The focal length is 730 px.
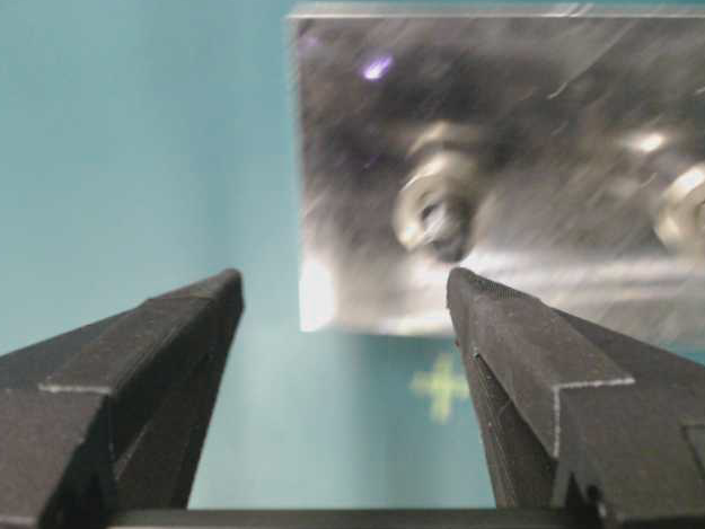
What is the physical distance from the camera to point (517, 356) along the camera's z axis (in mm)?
107

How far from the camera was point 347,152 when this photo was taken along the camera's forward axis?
0.22 meters

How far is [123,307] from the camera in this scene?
0.28 metres

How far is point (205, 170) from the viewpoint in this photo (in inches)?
9.83

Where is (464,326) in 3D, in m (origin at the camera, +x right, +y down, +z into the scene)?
(0.021, 0.012, 0.138)

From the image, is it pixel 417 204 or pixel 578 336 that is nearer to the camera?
pixel 578 336

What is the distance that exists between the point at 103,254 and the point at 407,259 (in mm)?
115

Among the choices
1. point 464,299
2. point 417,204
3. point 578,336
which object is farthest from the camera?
point 417,204

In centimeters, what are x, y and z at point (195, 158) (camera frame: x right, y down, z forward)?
(-5.3, -3.6, 24.8)

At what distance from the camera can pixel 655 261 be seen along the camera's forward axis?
0.719 ft

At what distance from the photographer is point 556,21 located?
197 millimetres

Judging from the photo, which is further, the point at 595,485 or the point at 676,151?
the point at 676,151

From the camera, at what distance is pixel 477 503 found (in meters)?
0.29

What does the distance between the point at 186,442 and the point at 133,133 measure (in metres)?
0.15

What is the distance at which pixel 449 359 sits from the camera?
0.27 metres

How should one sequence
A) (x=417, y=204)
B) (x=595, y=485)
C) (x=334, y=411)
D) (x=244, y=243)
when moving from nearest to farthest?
(x=595, y=485)
(x=417, y=204)
(x=244, y=243)
(x=334, y=411)

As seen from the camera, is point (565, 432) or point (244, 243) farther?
point (244, 243)

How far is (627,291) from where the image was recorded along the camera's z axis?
0.733 feet

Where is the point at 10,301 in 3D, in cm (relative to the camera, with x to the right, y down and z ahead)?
(-13.1, 1.4, 28.0)

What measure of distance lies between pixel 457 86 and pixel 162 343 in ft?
0.42

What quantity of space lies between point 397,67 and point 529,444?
122mm

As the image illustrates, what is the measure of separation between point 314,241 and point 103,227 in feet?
0.28

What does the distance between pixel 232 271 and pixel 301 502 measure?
0.594ft
